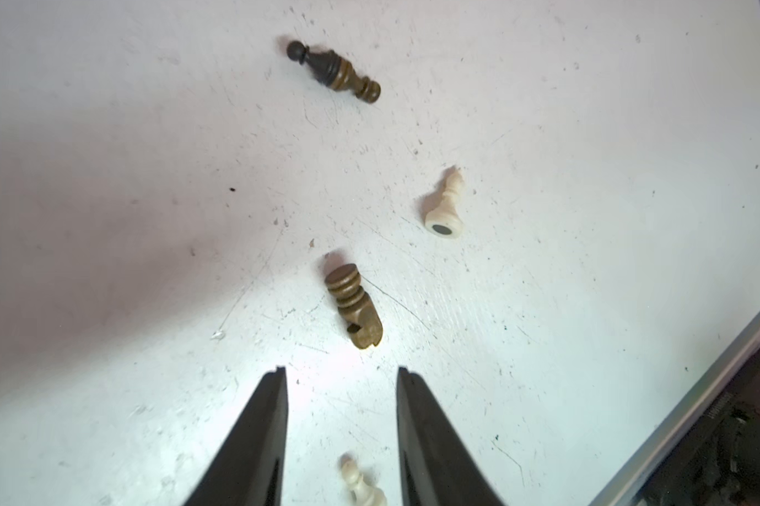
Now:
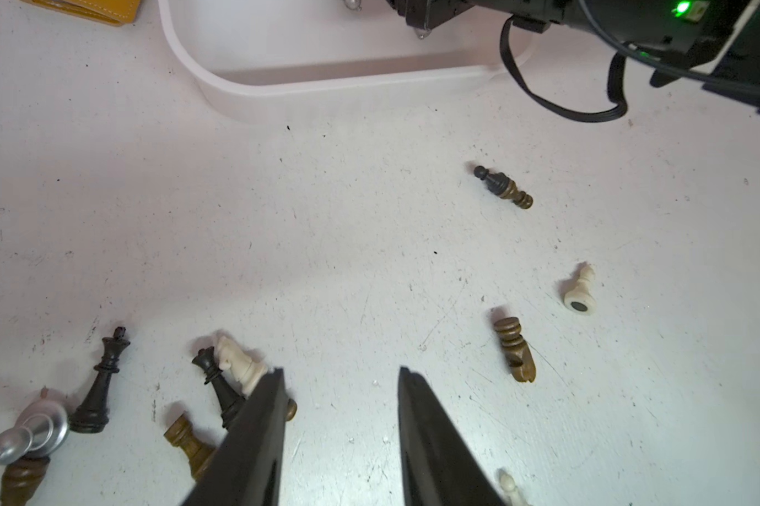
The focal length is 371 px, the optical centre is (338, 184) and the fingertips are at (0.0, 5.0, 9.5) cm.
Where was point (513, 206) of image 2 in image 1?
[355, 101]
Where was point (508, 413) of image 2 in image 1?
[352, 385]
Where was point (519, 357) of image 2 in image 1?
[356, 320]
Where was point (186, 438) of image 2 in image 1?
out of view
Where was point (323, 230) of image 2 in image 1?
[4, 186]
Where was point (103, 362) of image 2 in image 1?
out of view
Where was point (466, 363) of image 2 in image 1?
[289, 338]
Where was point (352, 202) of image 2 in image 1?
[63, 126]
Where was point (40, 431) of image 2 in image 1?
out of view
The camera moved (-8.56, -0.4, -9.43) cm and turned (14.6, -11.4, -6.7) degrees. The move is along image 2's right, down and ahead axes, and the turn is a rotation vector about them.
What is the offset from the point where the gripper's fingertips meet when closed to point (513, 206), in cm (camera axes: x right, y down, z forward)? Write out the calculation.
Match in image 1: (355, 101)
Lens distortion: small
Without the rotation = (355, 101) rotated by (-14.6, 11.4, 6.7) degrees = (434, 203)
Disparity in x = 434 − 513 = -79 px
Pixels from centre = 434 − 338 = 96 px
Depth = (focal length × move right − pixels from centre × move ahead) ÷ disparity = (371 × (-8.56) − 96 × (-9.43)) ÷ (-79) = (-3175.76 − (-905.28)) ÷ (-79) = -2270.48 ÷ (-79) = 28.7 cm
Right of the camera = (x − centre x) × depth ÷ focal length = (513 − 338) × 28.7 ÷ 371 = 13.5 cm
Down from the camera = (y − centre y) × depth ÷ focal length = (206 − 184) × 28.7 ÷ 371 = 1.7 cm
From the fingertips = (right, down, depth) − fingertips = (13.5, 1.7, 28.7) − (0.0, 5.0, 9.5) = (13.5, -3.3, 19.2) cm
Would the fingertips close on that exact spot? no
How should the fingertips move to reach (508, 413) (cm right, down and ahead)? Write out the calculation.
Match in image 1: (352, 385)
Lens distortion: small
Without the rotation = (352, 385) rotated by (-14.6, 11.4, 6.7) degrees = (403, 543)
Disparity in y = 543 − 413 = 130 px
Pixels from centre = 543 − 184 = 359 px
Depth = (focal length × move down − pixels from centre × move ahead) ÷ disparity = (371 × (-0.4) − 359 × (-9.43)) ÷ 130 = (-148.4 − (-3385.37)) ÷ 130 = 3236.97 ÷ 130 = 24.9 cm
Right of the camera ≈ 11.5 cm
Down from the camera ≈ 14.4 cm
From the fingertips = (right, down, depth) − fingertips = (11.5, 14.4, 24.9) − (0.0, 5.0, 9.5) = (11.5, 9.4, 15.4) cm
Would the fingertips close on that exact spot? no
